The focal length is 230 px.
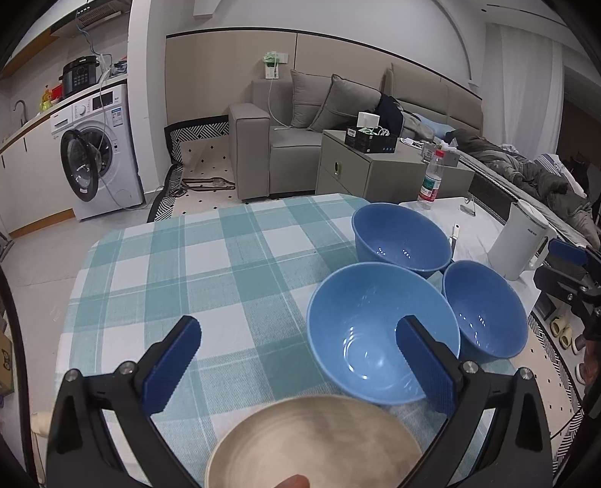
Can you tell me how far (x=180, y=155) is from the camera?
167.7 cm

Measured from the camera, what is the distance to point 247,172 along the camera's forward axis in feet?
4.090

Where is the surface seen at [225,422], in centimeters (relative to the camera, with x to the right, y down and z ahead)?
(-8.1, 19.1, 18.6)

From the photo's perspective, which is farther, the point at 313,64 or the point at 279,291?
the point at 313,64

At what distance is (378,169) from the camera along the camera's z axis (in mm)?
755

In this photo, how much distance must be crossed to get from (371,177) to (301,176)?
656mm

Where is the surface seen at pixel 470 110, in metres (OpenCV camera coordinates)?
(2.249, -1.787, 2.095)

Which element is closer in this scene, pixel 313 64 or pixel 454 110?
pixel 313 64

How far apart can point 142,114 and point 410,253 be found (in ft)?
4.916

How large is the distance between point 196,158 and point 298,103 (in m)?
0.961

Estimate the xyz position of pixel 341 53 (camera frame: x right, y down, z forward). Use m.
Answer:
(0.361, -1.668, 1.507)

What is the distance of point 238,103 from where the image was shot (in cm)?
152.5

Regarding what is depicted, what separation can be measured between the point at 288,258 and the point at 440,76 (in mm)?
2953

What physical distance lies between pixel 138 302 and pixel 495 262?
908 millimetres

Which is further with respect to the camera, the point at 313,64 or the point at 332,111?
the point at 313,64

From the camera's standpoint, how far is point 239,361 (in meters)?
0.248

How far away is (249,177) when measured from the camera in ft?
4.173

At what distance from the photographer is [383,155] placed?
797 millimetres

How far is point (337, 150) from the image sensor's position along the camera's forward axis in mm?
938

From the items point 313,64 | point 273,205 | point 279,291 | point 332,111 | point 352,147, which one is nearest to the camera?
point 279,291

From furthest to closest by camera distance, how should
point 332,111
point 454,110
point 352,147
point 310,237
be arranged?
point 454,110, point 332,111, point 352,147, point 310,237

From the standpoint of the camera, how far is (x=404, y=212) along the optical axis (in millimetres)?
392

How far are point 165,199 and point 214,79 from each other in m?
1.012
